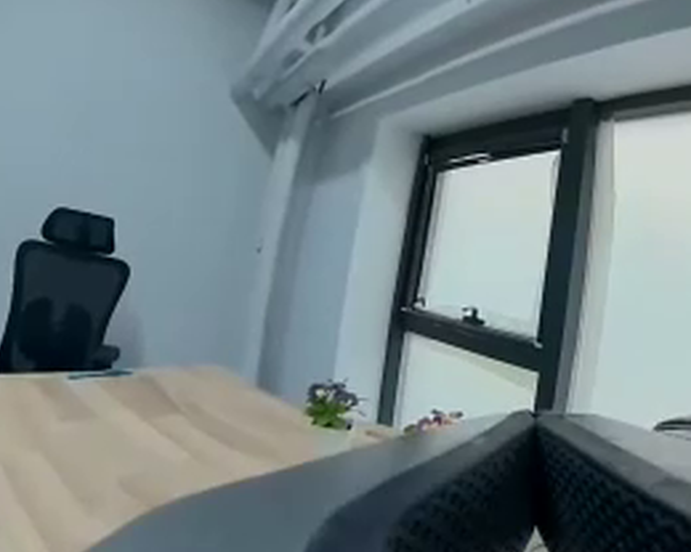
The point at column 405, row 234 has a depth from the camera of 1.9 meters.
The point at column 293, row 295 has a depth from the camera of 2.4 meters.
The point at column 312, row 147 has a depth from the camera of 2.4 meters.
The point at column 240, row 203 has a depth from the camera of 2.7 meters.
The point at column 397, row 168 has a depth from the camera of 1.9 meters.
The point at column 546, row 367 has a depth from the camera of 1.1 meters.
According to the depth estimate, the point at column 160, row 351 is 2.6 meters from the camera.
